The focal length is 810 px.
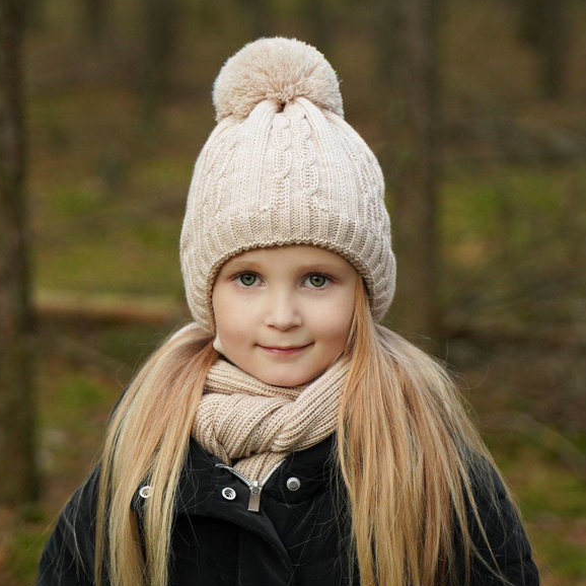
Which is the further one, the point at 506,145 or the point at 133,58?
the point at 133,58

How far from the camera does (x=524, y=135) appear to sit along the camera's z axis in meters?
6.59

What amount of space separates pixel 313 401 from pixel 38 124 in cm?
1508

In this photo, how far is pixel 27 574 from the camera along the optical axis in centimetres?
368

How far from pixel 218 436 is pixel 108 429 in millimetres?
403

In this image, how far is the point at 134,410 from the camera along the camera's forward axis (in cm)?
219

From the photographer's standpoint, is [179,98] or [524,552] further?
[179,98]

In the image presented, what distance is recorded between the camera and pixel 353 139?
2.14 meters

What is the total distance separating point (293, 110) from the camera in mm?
2108

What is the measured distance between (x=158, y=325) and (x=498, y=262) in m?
2.91

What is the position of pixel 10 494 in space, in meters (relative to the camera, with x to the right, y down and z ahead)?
(-1.50, 1.07, 4.27)

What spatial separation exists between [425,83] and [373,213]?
359cm

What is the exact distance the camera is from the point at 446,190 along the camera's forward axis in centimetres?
1198

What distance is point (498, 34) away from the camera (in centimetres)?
2291

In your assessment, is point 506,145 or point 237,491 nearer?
point 237,491

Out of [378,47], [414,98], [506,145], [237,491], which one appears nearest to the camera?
[237,491]

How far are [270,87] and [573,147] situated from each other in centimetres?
469

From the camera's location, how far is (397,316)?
5.69m

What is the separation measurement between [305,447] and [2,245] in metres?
2.65

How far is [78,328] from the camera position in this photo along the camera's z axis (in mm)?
7330

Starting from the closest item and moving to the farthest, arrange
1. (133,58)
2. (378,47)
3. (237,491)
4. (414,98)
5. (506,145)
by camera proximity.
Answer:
1. (237,491)
2. (414,98)
3. (506,145)
4. (378,47)
5. (133,58)

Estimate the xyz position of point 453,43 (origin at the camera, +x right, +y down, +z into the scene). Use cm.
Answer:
(443, -689, 2233)

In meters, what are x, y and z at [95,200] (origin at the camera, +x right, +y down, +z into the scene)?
(-2.96, -1.39, 12.13)
